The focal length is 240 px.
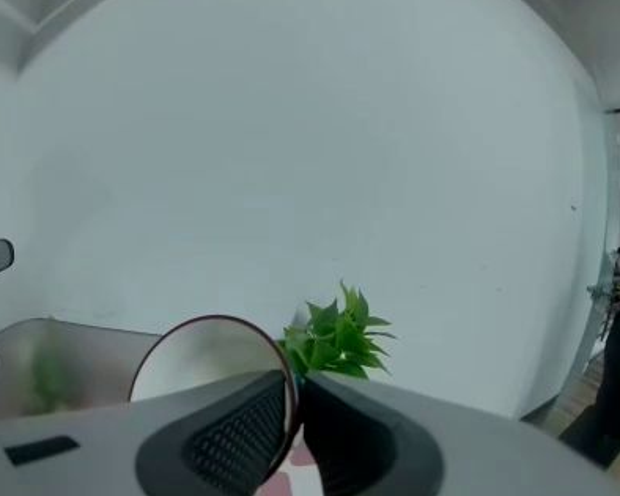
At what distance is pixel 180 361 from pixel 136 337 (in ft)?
0.837

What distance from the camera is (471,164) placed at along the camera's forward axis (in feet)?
2.180

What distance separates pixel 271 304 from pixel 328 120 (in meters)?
0.478

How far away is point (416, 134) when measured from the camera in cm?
60.5

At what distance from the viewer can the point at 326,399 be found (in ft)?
0.273

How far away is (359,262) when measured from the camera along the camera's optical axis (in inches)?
24.27

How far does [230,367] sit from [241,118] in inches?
21.23

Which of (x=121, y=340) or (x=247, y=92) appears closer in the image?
(x=121, y=340)

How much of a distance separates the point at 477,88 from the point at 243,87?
2.510 ft

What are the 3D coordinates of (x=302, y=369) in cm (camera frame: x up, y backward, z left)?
(-23.2, -42.3, 1.2)

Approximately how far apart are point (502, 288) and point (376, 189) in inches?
26.76

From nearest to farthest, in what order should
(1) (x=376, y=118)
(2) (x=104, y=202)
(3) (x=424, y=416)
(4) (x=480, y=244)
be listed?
(3) (x=424, y=416) → (2) (x=104, y=202) → (1) (x=376, y=118) → (4) (x=480, y=244)

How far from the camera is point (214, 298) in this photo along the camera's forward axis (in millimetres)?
542

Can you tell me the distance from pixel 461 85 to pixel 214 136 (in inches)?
30.52

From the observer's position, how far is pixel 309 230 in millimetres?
573

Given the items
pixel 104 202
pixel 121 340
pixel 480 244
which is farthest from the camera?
pixel 480 244

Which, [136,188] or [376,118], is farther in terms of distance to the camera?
[376,118]

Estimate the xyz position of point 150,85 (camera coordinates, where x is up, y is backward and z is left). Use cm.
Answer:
(39.0, -43.2, 37.3)

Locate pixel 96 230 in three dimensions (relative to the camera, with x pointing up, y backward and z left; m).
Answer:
(0.045, -0.450, 0.512)

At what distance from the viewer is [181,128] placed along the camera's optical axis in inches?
18.46

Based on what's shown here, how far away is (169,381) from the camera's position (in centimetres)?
11.0

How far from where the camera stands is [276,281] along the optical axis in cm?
57.2

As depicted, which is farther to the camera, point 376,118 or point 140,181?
point 376,118
